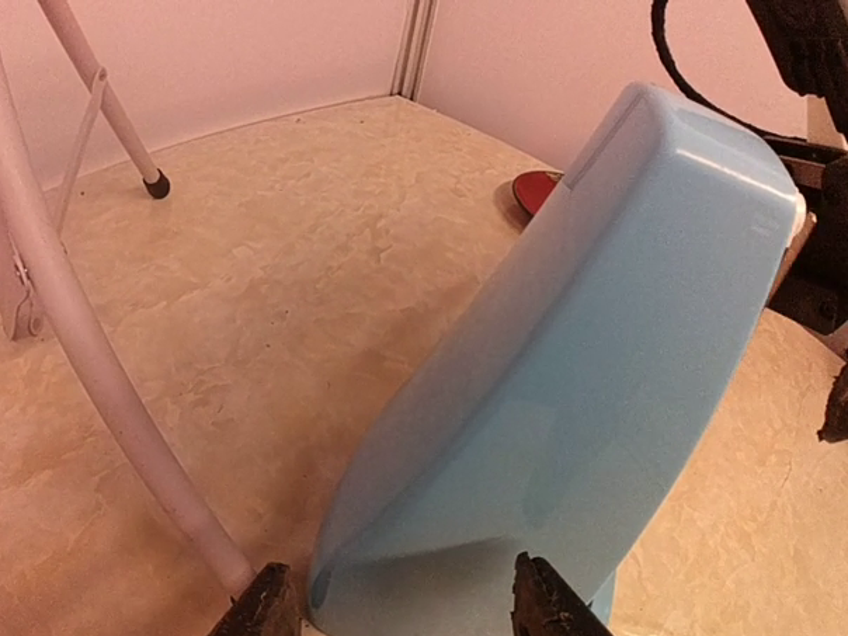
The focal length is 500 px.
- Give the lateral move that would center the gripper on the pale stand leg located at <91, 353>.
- About 8.4 centimeters to the left, I think.
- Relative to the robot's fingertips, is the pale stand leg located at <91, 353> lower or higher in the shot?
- In the shot, the pale stand leg located at <91, 353> appears higher than the robot's fingertips.
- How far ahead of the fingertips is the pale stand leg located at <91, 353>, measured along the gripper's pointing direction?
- 4.0 centimeters or so.
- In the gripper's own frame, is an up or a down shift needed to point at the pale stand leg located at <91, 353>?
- Shift up.
